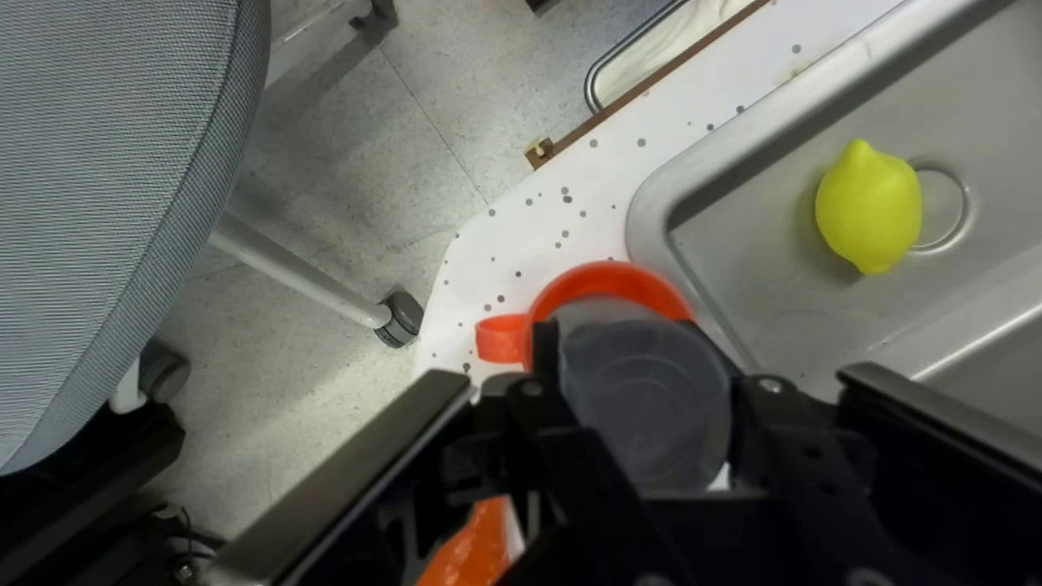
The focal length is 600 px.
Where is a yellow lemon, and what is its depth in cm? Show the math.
Position in the image: (869, 194)
Edges: (825, 173), (915, 241)
Span in pixels = √((915 − 825)² + (241 − 173)²) = 113 px
Physical span ≈ 4.5 cm
Distance from the camera = focal length × physical span / span in pixels = 600 × 4.5 / 113 = 23.9 cm
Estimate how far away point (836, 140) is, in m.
0.26
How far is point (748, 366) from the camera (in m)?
0.27
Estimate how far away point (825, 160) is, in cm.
26.2
